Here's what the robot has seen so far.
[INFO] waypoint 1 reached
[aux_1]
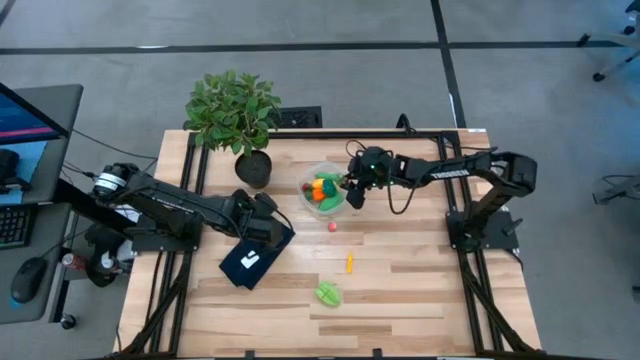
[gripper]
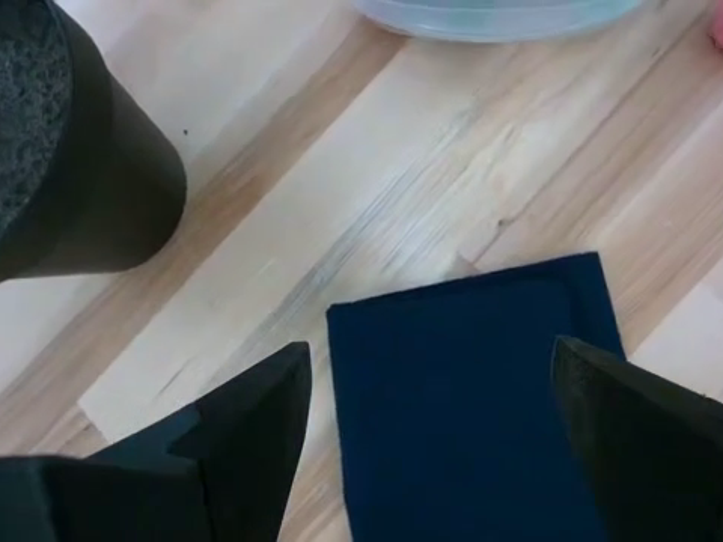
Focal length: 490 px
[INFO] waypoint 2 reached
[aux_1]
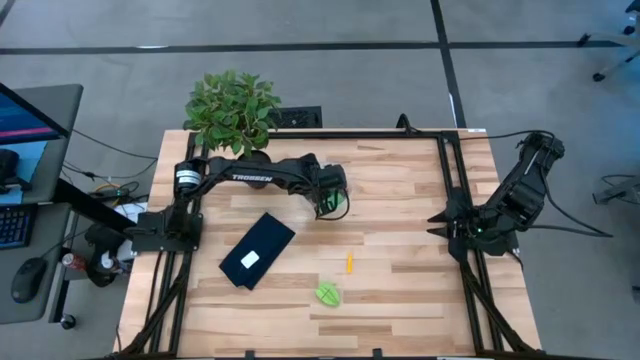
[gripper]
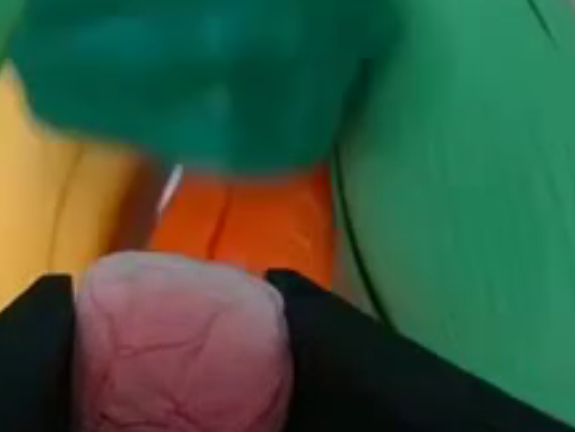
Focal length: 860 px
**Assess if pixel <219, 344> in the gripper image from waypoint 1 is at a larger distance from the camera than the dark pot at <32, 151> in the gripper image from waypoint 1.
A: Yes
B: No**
A

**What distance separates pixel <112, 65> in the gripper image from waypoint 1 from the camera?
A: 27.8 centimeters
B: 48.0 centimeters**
A

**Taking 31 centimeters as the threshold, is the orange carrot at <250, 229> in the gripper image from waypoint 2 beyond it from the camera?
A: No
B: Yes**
A

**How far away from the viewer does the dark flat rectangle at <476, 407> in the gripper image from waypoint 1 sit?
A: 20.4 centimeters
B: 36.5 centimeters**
A

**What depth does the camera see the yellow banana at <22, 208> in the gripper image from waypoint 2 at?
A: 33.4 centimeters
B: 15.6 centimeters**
B

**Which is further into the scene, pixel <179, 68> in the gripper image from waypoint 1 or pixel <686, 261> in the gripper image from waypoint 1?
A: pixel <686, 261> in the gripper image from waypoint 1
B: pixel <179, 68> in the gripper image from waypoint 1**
B

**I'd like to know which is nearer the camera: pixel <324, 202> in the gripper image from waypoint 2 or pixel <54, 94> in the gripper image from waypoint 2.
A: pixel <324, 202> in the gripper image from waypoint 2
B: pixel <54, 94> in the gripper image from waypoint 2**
B

